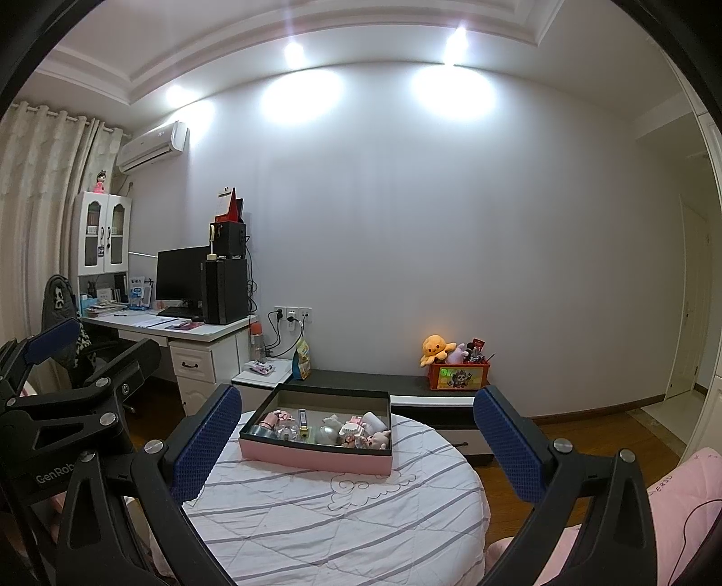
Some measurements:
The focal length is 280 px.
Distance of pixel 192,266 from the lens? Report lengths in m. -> 1.58
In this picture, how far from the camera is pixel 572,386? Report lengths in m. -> 1.49
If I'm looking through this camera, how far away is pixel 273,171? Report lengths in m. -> 1.59
